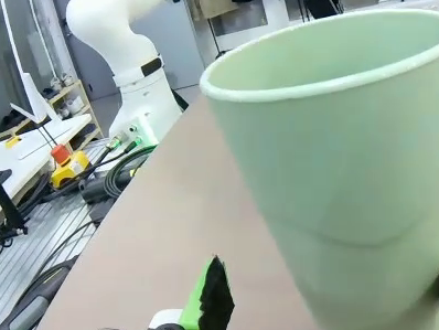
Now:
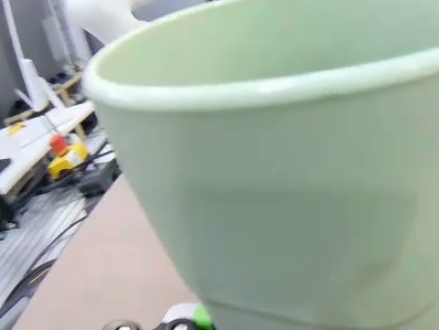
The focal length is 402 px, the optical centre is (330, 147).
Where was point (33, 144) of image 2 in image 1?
[31, 155]
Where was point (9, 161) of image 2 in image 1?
[10, 172]
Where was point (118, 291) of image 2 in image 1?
[150, 271]
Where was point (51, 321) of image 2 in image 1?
[86, 303]
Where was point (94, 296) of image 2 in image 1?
[126, 277]
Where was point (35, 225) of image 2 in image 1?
[40, 232]
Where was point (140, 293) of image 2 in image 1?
[171, 270]
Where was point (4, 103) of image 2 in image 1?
out of view
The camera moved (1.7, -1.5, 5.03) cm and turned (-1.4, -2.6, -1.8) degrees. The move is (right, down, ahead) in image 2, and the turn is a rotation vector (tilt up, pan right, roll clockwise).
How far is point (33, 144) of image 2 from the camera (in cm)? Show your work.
In image 1: (31, 155)
Lens distortion: too large to triangulate
Depth ≈ 85.6 cm
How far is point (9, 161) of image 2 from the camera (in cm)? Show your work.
In image 1: (10, 172)
Lens distortion: too large to triangulate
Depth ≈ 77.2 cm
